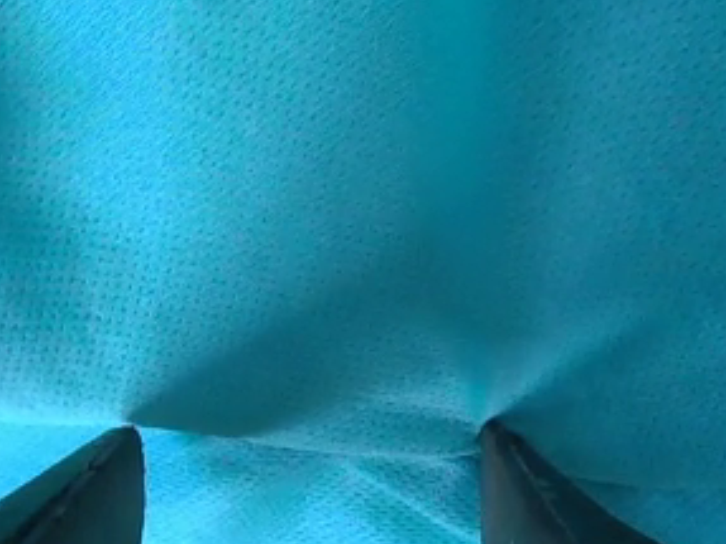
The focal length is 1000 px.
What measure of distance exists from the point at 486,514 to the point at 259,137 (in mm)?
62

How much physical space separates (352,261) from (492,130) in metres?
0.026

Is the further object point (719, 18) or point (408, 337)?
point (408, 337)

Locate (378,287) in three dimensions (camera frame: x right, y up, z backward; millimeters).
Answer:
(2, -2, -133)

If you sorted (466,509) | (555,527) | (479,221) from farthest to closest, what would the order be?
(466,509) > (479,221) > (555,527)

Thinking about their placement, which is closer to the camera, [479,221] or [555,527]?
[555,527]

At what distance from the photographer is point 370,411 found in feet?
0.473

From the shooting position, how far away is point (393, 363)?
0.455ft

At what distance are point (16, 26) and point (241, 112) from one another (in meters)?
0.029

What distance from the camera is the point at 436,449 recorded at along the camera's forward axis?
0.484 feet

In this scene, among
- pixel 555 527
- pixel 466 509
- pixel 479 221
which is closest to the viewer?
pixel 555 527

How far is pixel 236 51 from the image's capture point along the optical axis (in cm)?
11.7

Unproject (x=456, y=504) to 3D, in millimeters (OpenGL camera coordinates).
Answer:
(15, -37, -156)

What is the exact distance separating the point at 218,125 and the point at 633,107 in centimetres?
4.9

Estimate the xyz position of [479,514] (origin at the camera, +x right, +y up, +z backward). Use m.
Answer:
(0.018, -0.038, -0.152)

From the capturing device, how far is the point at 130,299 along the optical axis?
0.140 metres

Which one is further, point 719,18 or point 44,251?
point 44,251

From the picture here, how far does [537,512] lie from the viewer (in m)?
0.106

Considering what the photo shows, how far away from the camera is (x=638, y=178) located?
0.381ft

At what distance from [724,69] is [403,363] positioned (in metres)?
0.057

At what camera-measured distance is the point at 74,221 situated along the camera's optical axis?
0.135 meters

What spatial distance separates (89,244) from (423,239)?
46mm

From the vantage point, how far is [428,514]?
0.159 metres
